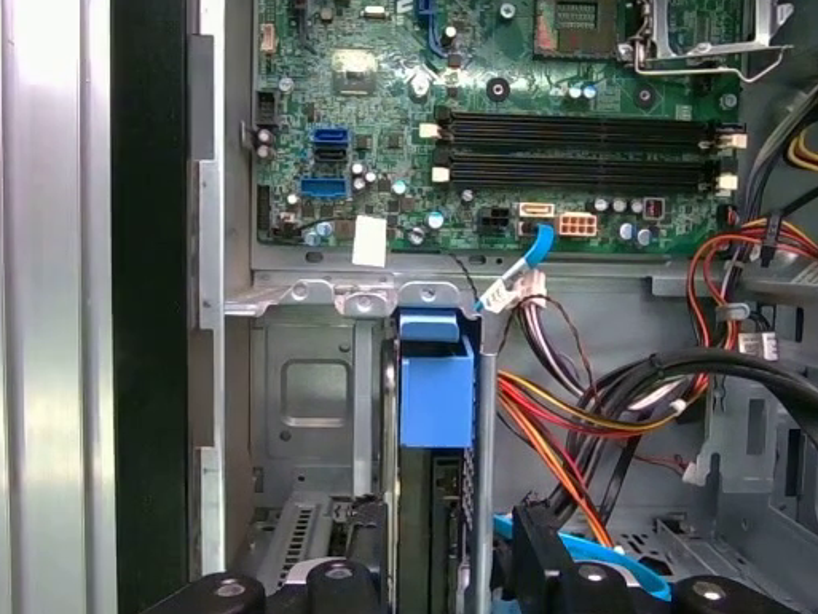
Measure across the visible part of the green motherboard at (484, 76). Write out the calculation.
Actual span ≈ 24.3 cm
Edges: (258, 73), (738, 81)
Span in the image = √((738 − 258)² + (81 − 73)²) = 480 px
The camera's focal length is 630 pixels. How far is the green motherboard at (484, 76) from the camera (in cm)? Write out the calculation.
Distance from the camera = focal length × actual span / span in the image = 630 × 24.3 / 480 = 31.9 cm
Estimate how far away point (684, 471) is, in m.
0.33
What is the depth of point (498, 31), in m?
0.32
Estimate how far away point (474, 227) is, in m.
0.32
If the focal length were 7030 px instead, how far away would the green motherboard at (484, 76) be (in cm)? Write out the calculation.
Distance from the camera = focal length × actual span / span in the image = 7030 × 24.3 / 480 = 355.9 cm
